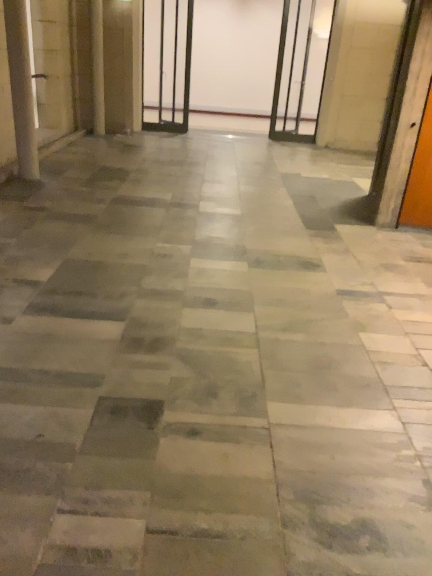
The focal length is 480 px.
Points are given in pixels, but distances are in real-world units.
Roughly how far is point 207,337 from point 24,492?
1.24 metres

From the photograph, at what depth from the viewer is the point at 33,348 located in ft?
7.91

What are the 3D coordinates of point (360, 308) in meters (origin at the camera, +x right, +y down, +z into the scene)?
(0.93, 0.17, 3.11)

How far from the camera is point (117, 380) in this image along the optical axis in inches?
88.3

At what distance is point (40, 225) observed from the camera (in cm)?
406

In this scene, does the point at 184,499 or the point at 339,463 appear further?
the point at 339,463

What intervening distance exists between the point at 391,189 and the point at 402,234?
455mm

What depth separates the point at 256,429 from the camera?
6.60 feet

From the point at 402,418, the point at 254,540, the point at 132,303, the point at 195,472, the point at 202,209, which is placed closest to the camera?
the point at 254,540

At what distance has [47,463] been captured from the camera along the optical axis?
1.76 meters

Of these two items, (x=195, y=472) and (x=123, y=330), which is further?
(x=123, y=330)

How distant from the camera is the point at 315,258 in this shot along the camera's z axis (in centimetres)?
384

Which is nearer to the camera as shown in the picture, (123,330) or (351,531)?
(351,531)

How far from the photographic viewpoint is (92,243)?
3.76 m

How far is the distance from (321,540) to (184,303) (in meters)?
1.66

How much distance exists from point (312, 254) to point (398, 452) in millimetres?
2177

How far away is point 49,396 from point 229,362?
2.86 feet

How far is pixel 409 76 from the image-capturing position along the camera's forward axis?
4.27 m

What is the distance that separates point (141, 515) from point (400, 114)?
164 inches

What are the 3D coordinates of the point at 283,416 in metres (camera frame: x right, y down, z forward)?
(0.30, 0.59, 2.10)

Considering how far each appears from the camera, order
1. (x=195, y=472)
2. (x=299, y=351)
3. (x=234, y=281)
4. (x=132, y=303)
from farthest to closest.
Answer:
(x=234, y=281) > (x=132, y=303) > (x=299, y=351) > (x=195, y=472)

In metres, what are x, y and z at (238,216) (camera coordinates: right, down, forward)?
(0.23, -0.64, 4.68)

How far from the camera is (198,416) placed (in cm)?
206
